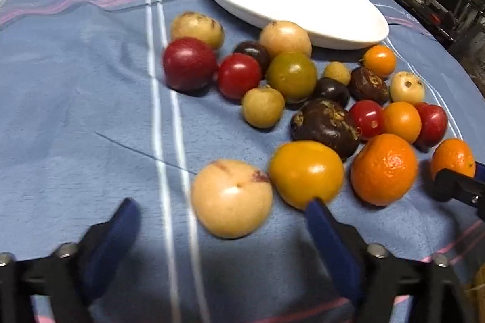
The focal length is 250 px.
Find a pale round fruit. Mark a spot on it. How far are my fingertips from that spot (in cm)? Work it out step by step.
Where the fingertips would meet: at (220, 198), depth ≈ 13.1 cm
Pale round fruit: at (231, 194), depth ≈ 11.0 cm
Forward = object depth - fingertip depth = 11.0 - 13.1 = -2.1 cm
Right of the fingertips ≈ 0.5 cm
Down from the fingertips ≈ -0.7 cm
Total distance = √(forward² + right² + down²) = √((-2.1)² + 0.5² + (-0.7)²) = 2.3 cm
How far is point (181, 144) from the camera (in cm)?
14.9
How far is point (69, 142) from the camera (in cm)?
14.0
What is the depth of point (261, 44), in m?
0.189
